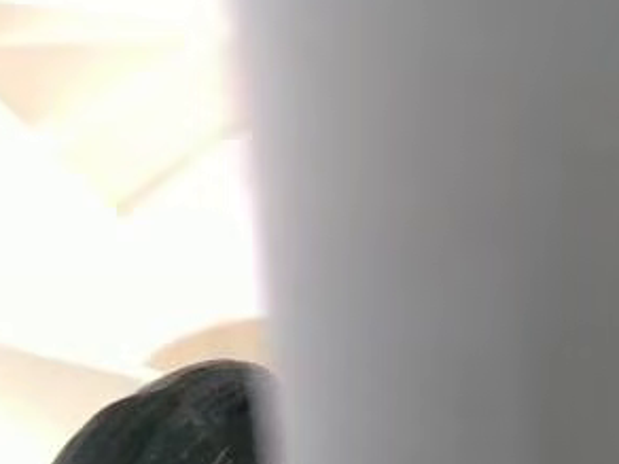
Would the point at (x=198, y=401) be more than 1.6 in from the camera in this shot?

yes

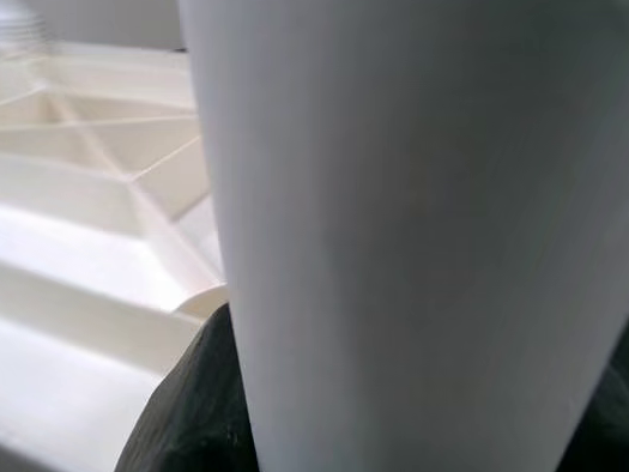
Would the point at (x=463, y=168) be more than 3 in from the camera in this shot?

no

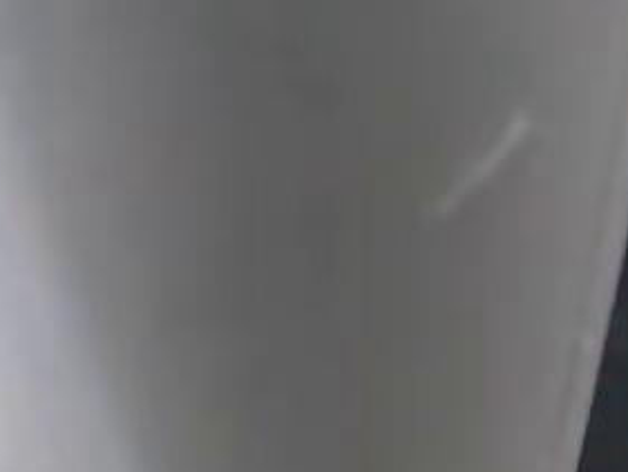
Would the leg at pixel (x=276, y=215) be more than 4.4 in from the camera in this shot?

no

